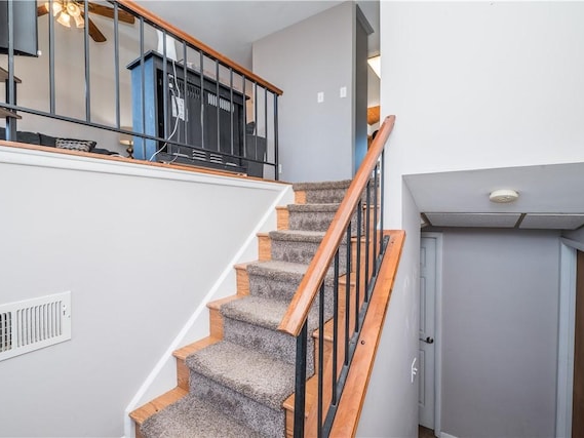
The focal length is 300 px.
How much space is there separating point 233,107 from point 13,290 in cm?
172

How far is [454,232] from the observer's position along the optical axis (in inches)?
122

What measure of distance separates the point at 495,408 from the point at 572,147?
2.69 metres

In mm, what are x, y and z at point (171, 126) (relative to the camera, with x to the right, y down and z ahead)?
(-749, -575, 1858)

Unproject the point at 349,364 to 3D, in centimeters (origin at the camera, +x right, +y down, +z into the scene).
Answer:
(23, 59, 122)

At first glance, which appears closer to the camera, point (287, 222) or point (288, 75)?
point (287, 222)

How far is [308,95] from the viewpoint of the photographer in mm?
3461

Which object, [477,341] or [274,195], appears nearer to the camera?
[274,195]

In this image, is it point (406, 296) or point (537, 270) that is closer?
point (406, 296)

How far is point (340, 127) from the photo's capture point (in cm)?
327

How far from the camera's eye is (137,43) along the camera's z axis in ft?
13.7

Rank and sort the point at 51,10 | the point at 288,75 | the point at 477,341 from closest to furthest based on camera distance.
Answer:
1. the point at 51,10
2. the point at 477,341
3. the point at 288,75

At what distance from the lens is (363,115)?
3569 mm

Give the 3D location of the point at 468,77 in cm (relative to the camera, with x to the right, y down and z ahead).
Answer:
(85, -68, 147)

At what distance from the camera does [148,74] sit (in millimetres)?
1773

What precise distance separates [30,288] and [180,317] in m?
0.71

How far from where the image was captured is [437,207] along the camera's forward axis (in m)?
2.18

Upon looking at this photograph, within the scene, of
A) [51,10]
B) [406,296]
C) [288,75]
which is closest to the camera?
[51,10]

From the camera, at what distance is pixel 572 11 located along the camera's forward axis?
4.13ft

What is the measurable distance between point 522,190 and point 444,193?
379mm

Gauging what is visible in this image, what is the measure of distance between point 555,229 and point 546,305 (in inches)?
25.7

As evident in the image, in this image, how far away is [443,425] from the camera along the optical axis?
3.14m

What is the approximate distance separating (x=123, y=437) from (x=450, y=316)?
2948 millimetres
